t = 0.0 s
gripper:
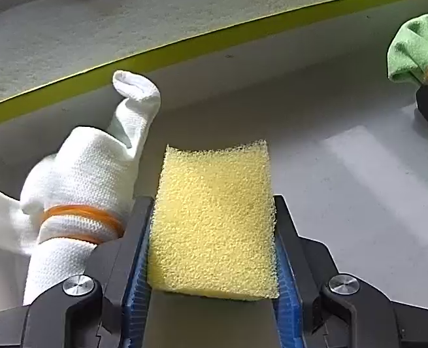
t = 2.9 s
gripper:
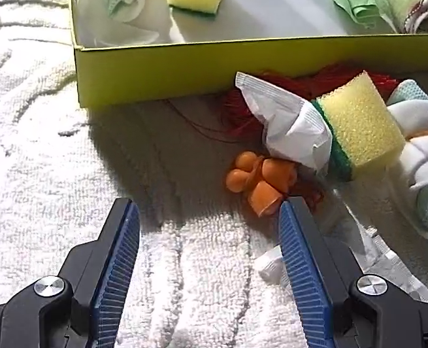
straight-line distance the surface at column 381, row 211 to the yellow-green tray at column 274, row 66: 8.5 centimeters
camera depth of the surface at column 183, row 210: 16.2 centimeters
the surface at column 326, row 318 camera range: 7.8 centimeters
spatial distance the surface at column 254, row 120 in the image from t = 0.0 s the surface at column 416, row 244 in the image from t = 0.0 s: 8.0 centimeters
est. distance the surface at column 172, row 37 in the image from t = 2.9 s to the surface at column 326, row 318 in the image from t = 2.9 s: 16.9 centimeters
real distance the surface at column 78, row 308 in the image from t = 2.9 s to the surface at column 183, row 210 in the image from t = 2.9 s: 8.6 centimeters
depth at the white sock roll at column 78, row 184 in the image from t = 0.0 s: 11.6 centimeters
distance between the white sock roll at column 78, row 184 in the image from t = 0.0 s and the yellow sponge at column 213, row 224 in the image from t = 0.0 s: 4.2 centimeters
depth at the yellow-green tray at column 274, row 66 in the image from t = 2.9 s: 18.4 centimeters
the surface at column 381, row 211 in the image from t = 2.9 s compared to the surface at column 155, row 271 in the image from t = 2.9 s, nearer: The surface at column 155, row 271 in the image from t = 2.9 s
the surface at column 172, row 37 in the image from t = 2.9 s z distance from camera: 20.5 centimeters
